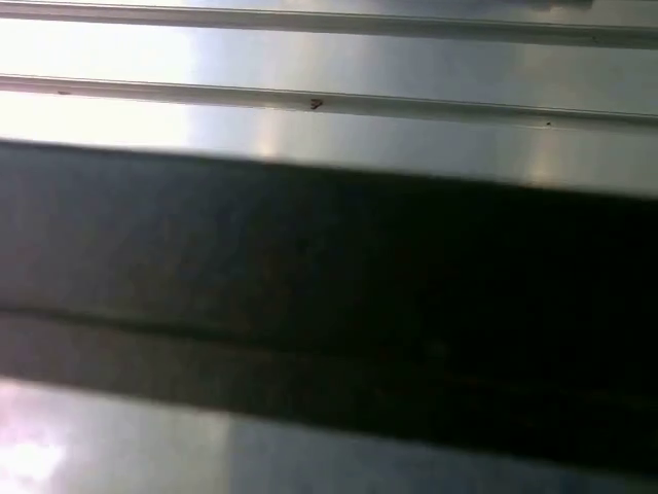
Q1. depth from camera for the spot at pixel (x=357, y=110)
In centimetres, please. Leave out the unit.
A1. 19.6

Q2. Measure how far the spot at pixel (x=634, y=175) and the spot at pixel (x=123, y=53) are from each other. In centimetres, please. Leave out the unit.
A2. 25.3

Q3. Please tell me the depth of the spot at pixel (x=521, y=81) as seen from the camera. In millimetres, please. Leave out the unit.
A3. 188

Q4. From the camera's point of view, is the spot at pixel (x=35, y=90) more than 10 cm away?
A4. Yes

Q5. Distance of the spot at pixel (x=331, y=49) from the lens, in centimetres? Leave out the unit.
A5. 19.9

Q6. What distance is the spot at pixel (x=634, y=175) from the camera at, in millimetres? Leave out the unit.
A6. 180

